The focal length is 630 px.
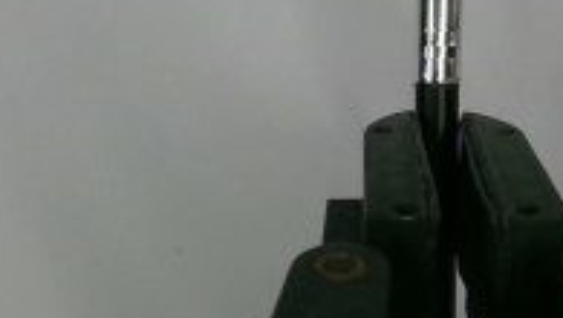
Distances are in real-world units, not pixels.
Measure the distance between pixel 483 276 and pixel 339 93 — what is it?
0.085m

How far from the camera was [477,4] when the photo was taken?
15.4 centimetres

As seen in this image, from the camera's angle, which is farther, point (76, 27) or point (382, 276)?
point (76, 27)

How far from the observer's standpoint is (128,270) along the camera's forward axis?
0.523 ft

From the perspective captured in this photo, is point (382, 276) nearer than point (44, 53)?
Yes

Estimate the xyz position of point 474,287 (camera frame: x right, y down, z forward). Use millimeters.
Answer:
(26, 17, 83)

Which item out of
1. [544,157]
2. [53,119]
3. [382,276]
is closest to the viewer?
[382,276]

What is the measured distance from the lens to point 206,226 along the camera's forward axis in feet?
0.518

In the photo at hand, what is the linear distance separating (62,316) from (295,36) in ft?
0.289

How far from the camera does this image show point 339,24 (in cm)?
15.9

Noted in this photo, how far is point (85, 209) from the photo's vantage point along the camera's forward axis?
16.3cm

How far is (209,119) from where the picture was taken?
16.2 cm

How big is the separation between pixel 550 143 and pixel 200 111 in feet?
0.288

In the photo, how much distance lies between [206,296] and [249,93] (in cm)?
5.0

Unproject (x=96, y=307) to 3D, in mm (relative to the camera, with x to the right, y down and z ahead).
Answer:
(-43, 35, 159)

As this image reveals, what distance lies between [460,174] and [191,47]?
0.310ft

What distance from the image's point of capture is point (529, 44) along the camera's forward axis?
0.151 meters

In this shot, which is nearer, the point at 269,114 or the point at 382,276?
the point at 382,276

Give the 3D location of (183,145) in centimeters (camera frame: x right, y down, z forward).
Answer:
(-2.4, -0.3, 16.2)

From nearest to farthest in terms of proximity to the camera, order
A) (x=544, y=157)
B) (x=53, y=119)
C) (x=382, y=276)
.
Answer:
(x=382, y=276), (x=544, y=157), (x=53, y=119)

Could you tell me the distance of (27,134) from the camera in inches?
6.62

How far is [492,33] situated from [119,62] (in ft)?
0.313

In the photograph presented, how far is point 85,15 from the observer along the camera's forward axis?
0.559 ft
